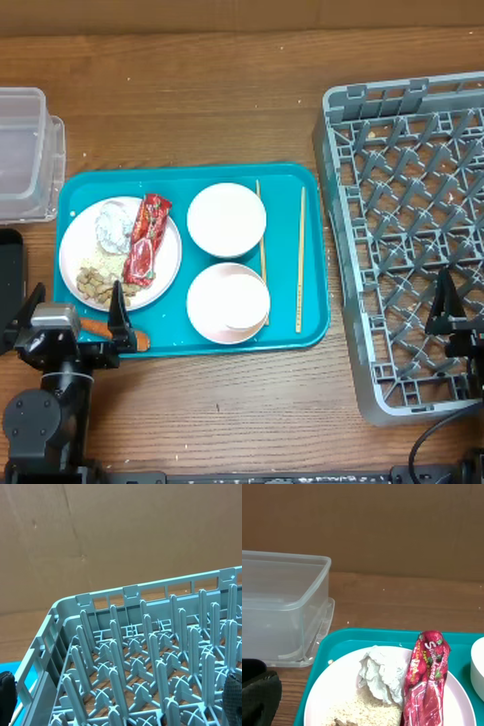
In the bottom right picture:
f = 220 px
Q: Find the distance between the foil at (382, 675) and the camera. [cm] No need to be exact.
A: 26
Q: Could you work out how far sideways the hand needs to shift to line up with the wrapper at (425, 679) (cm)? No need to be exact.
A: 5 to the right
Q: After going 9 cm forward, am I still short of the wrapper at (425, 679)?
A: yes
